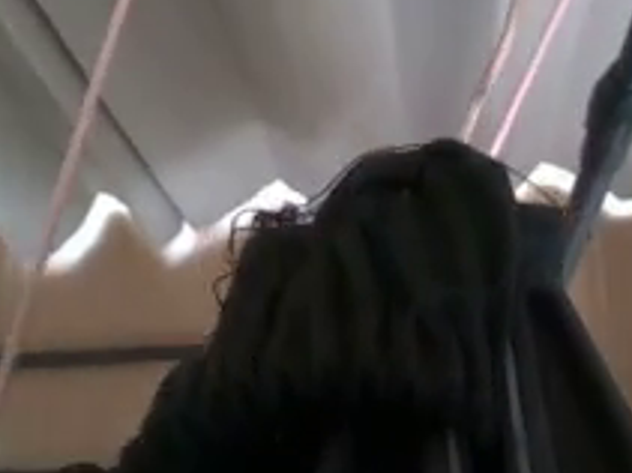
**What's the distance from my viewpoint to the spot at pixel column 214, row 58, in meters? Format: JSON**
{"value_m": 1.02}

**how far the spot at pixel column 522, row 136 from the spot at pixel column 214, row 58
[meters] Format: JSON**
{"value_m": 0.43}

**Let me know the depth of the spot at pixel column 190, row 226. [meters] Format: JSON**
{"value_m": 1.35}

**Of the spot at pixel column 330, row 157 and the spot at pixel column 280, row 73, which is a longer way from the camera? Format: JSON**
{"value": "spot at pixel column 330, row 157"}

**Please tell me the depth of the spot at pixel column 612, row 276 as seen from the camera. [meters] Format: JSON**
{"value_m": 1.33}

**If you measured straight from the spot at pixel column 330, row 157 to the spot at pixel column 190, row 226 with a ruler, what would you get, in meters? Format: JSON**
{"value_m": 0.23}

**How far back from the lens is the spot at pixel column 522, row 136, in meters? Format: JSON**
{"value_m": 1.25}

